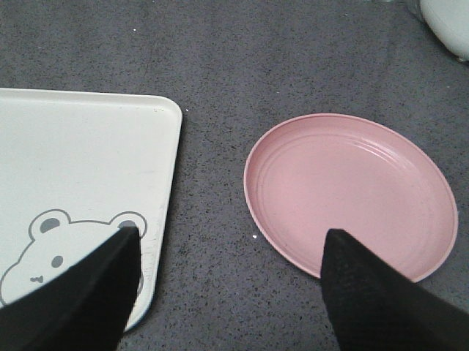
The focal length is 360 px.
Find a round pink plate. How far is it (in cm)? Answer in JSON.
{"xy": [323, 171], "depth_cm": 38.2}
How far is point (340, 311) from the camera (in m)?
0.099
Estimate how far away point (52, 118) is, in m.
0.413
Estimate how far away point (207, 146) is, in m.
0.406
